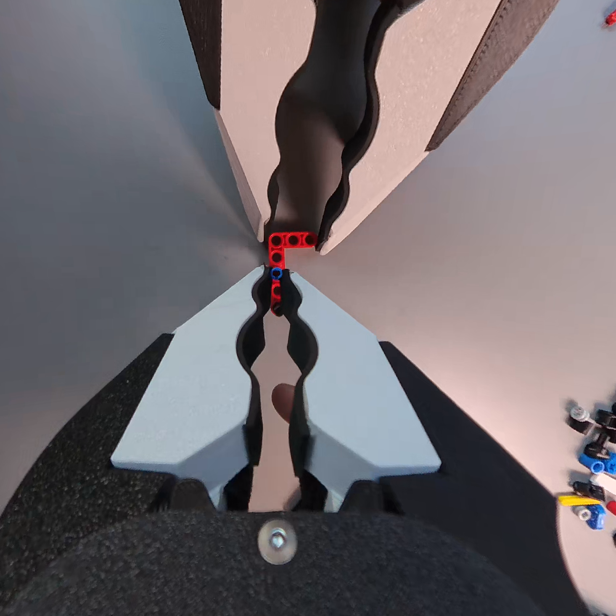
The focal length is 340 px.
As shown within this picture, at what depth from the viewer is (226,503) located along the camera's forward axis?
0.188 metres

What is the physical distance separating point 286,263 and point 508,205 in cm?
11.5

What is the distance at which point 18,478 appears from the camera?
16.8cm

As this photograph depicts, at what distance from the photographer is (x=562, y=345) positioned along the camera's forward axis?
0.651ft

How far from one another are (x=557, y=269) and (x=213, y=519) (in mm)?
206

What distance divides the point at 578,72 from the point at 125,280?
23.8 cm

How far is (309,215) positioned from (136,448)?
0.129 metres

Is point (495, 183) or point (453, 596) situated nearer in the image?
point (453, 596)

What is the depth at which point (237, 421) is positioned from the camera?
7.1 centimetres

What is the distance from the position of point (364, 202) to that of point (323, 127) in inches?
2.17

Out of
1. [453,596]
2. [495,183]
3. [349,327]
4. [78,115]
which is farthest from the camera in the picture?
[495,183]

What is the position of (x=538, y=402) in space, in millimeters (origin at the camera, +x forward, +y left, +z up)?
(204, -128, -53)

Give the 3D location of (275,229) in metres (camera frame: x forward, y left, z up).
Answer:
(0.164, 0.017, 0.039)

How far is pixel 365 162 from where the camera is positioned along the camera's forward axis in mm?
117

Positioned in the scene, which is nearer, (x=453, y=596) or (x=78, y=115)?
(x=453, y=596)

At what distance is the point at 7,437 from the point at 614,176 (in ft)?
1.105

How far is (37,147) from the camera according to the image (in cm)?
14.1

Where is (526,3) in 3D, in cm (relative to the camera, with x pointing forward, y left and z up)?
(8.6, -5.2, 7.4)

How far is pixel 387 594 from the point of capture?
0.046 m

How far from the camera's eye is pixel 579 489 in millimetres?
212

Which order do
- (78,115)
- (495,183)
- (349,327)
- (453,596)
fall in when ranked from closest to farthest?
(453,596)
(349,327)
(78,115)
(495,183)

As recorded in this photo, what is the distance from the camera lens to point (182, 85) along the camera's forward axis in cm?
14.6

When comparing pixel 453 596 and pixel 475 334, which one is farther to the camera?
pixel 475 334
